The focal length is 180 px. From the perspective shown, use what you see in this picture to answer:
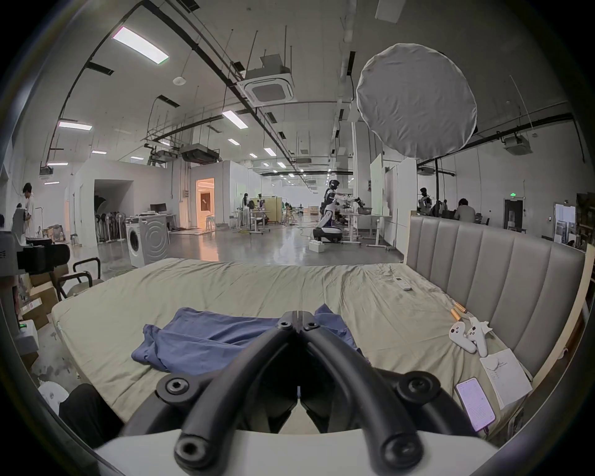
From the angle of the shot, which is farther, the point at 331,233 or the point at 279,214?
the point at 279,214

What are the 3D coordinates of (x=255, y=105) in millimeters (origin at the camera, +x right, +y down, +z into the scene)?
(-941, -2972, 3142)

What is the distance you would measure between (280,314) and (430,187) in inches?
300.06

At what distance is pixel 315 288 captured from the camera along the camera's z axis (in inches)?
33.06

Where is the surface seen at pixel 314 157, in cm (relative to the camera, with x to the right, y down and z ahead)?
(78.9, -384.7, 778.8)

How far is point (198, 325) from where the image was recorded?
1.644 feet

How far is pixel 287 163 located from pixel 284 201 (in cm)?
185.8

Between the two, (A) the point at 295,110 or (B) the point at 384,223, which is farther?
(A) the point at 295,110

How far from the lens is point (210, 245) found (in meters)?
4.102

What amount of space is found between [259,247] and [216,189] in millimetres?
4629

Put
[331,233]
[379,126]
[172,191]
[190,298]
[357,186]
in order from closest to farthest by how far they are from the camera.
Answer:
[190,298], [379,126], [331,233], [357,186], [172,191]

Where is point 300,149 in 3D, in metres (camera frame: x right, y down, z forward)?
(0.142, -4.272, 7.802)

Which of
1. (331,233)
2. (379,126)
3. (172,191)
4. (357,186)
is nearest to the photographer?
(379,126)

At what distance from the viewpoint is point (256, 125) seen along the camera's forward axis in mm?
6308

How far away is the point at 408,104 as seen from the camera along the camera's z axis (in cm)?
75.4

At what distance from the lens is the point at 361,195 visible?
5630 millimetres

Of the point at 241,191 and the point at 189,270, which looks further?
the point at 241,191

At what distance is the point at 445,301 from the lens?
0.563m

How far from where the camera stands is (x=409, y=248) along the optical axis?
1040 mm

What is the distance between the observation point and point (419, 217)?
93.1 cm

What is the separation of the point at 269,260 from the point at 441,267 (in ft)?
8.736

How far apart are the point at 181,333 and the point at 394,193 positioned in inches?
156.83

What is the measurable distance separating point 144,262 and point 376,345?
3.018m
